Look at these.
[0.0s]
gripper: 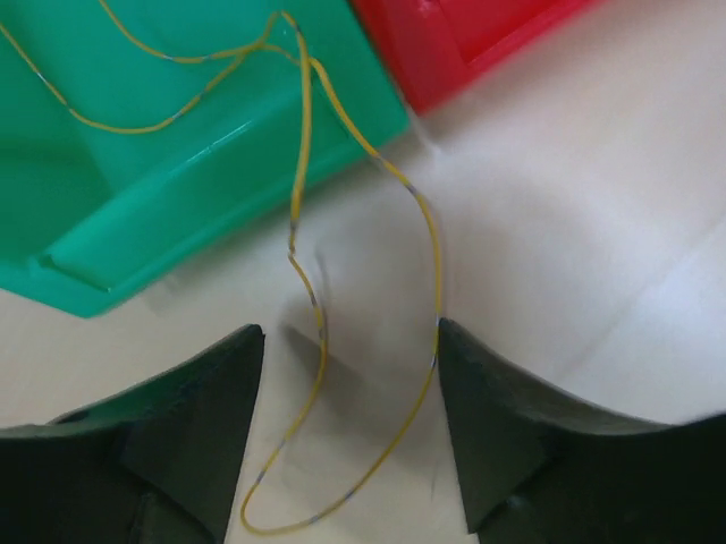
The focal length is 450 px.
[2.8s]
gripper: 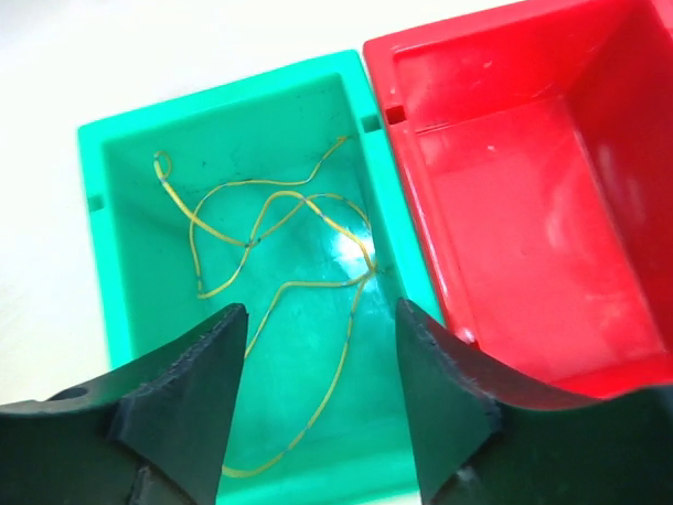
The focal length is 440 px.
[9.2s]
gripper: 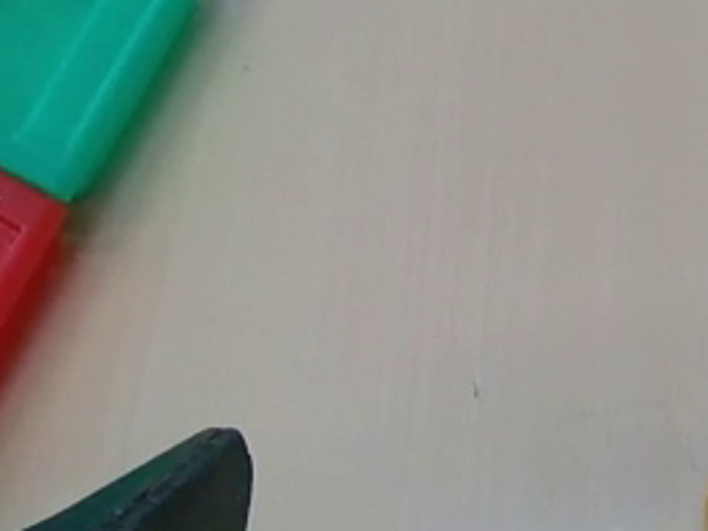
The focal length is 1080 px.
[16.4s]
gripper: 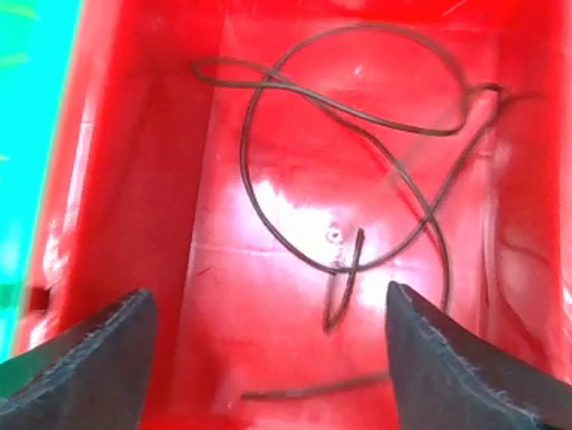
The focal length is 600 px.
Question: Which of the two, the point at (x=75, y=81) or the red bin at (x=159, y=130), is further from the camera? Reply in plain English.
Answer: The red bin at (x=159, y=130) lies farther out.

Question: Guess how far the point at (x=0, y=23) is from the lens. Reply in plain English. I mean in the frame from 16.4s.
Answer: About 243 millimetres.

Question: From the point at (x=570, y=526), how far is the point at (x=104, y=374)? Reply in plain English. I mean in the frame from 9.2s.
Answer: 199 millimetres or so.

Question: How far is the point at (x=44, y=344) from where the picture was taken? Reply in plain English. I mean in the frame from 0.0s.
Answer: That's 192 millimetres.

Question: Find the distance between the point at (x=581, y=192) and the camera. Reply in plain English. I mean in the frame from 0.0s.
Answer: About 137 millimetres from the camera.

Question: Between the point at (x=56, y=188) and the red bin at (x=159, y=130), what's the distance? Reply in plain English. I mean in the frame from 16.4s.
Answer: About 45 millimetres.

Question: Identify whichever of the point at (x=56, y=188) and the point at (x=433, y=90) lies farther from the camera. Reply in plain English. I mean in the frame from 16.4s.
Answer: It's the point at (x=433, y=90).

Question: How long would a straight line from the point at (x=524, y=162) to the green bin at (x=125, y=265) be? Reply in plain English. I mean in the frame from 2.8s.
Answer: It's about 202 millimetres.

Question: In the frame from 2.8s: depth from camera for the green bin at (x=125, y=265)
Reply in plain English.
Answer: The depth is 169 millimetres.

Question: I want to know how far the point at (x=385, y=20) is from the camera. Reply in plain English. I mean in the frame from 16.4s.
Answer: It's 214 millimetres away.

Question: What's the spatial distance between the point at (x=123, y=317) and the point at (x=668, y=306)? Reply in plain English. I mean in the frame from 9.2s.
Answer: It's about 215 millimetres.

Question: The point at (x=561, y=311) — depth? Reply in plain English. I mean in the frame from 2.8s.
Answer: Around 219 millimetres.

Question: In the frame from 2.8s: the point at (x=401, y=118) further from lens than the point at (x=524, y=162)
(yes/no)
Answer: No

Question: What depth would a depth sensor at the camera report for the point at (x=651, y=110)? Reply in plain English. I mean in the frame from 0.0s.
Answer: Maybe 130 millimetres.

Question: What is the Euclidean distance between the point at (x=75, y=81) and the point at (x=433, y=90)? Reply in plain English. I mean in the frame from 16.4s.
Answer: Around 121 millimetres.

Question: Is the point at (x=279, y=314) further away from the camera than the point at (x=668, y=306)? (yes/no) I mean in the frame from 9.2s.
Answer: Yes

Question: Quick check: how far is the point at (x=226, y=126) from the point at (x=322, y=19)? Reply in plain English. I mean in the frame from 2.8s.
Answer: It comes to 123 millimetres.

